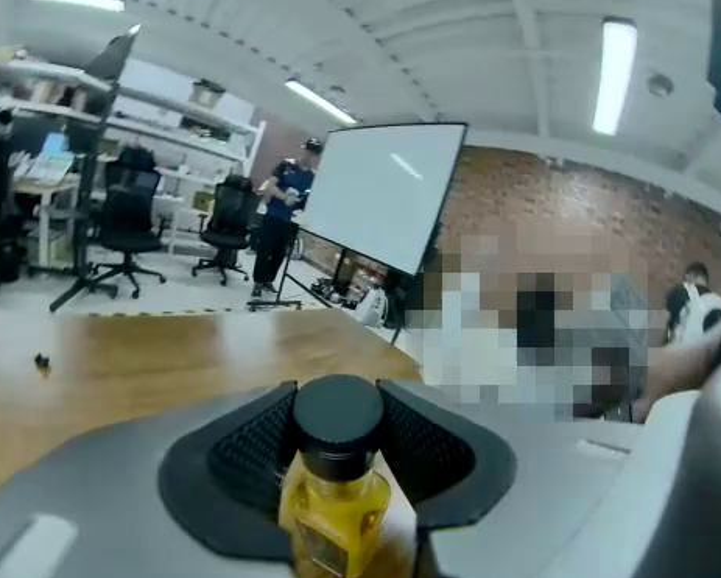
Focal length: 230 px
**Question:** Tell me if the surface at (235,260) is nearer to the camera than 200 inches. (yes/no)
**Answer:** yes

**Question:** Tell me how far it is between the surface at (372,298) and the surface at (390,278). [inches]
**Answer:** 17.2 inches

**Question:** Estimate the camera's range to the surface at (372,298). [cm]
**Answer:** 251.3 centimetres

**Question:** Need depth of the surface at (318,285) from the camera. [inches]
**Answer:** 129.3 inches

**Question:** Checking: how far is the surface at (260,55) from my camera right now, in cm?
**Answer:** 214.6 centimetres

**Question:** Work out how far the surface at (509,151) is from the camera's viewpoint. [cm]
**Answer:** 235.9 centimetres

